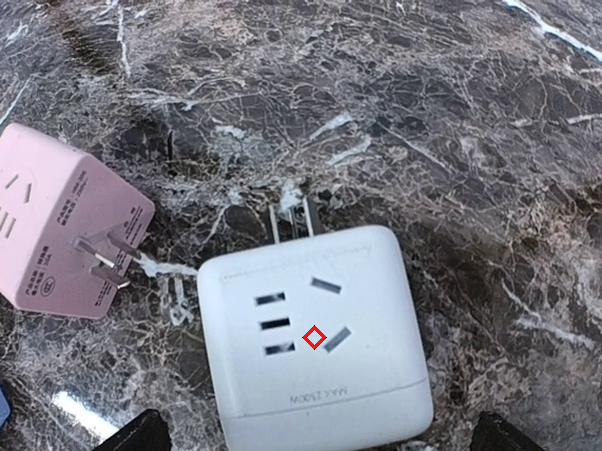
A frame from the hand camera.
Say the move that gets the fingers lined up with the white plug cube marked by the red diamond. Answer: left 0.002 m / up 0.032 m
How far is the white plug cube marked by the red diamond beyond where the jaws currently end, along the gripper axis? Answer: approximately 0.007 m
